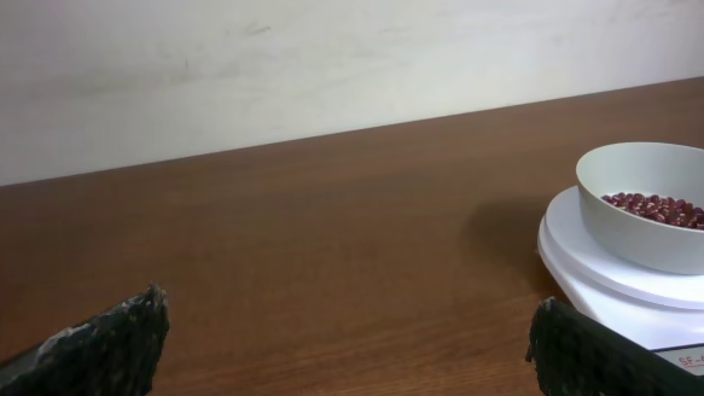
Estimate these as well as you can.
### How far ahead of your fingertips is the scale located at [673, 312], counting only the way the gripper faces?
11.9 cm

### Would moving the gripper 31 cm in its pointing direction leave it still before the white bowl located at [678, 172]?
No

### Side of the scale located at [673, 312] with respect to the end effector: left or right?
Right

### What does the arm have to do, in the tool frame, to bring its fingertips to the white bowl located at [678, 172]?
Right 25.9 cm; down 5.9 cm; forward 21.2 cm

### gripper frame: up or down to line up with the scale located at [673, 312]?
Down

